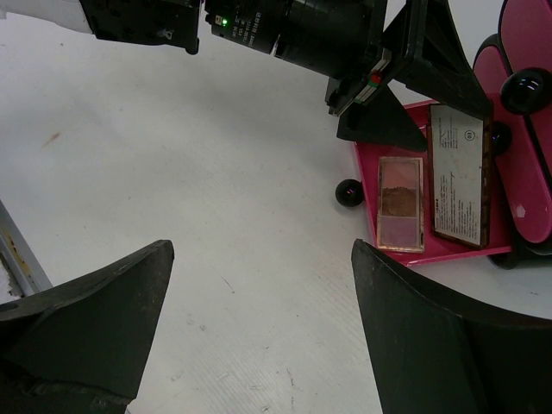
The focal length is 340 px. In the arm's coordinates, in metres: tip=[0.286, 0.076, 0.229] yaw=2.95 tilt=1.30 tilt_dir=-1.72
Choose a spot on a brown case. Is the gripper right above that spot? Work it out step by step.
Brown case: at (461, 177)
Spot straight below the gripper: (299, 311)
Gap right in the picture ≈ 0.149 m
Gap up in the picture ≈ 0.100 m
Picture right, in the arm's axes = (cos(yaw), sin(yaw)) = (cos(2.95), sin(2.95)) = (-0.982, 0.190)
Picture up, in the arm's axes = (-sin(yaw), cos(yaw)) = (-0.190, -0.982)
Move = gap right × picture right + gap up × picture up = 0.149 × (-0.982, 0.190) + 0.100 × (-0.190, -0.982) = (-0.165, -0.070) m
Goal = tip + move = (0.286, 0.076) + (-0.165, -0.070) = (0.121, 0.006) m
Length of the move = √((-0.165)² + (-0.070)²) = 0.179 m
Lined up (within 0.02 m)? 0.179 ≥ 0.02, so no
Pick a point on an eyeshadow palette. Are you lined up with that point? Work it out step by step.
Eyeshadow palette: at (402, 203)
Spot straight below the gripper: (299, 311)
Gap right in the picture ≈ 0.110 m
Gap up in the picture ≈ 0.104 m
Picture right, in the arm's axes = (cos(yaw), sin(yaw)) = (cos(2.95), sin(2.95)) = (-0.982, 0.190)
Picture up, in the arm's axes = (-sin(yaw), cos(yaw)) = (-0.190, -0.982)
Move = gap right × picture right + gap up × picture up = 0.110 × (-0.982, 0.190) + 0.104 × (-0.190, -0.982) = (-0.128, -0.081) m
Goal = tip + move = (0.286, 0.076) + (-0.128, -0.081) = (0.158, -0.005) m
Length of the move = √((-0.128)² + (-0.081)²) = 0.151 m
Lined up (within 0.02 m)? 0.151 ≥ 0.02, so no
